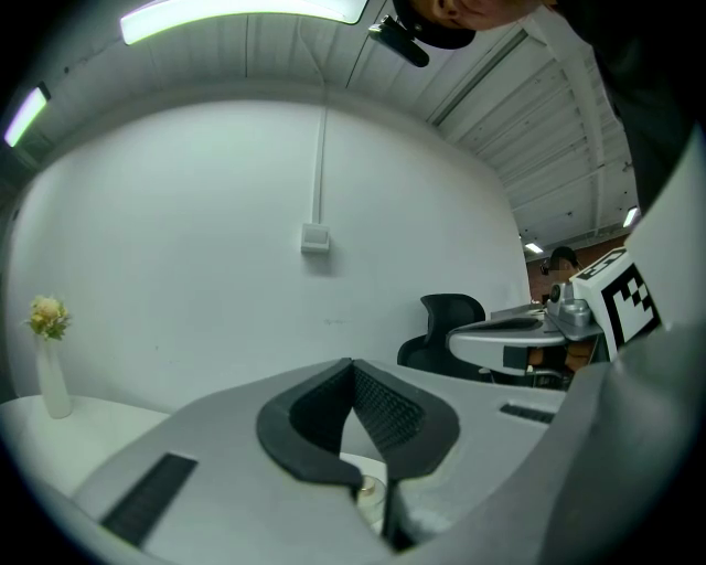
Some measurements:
[request] Given the point at (365, 223) and the point at (247, 370), return the one closer to the camera.
[A] the point at (247, 370) [B] the point at (365, 223)
[reply] [A] the point at (247, 370)
[request] Quick one: the point at (456, 242) or the point at (372, 222), which is farther out from the camera?
[A] the point at (456, 242) [B] the point at (372, 222)
[reply] [A] the point at (456, 242)
[request] Less than 41 in from the camera: is that where the point at (351, 328) is?
[A] No [B] Yes
[reply] [B] Yes
[request] From where this photo was taken, how far away is the point at (400, 224)?
[A] 12.6 in [B] 25.2 in
[reply] [B] 25.2 in
[request] What depth would a depth sensor at the camera report for the point at (365, 160)?
[A] 15.6 in [B] 25.4 in
[reply] [B] 25.4 in
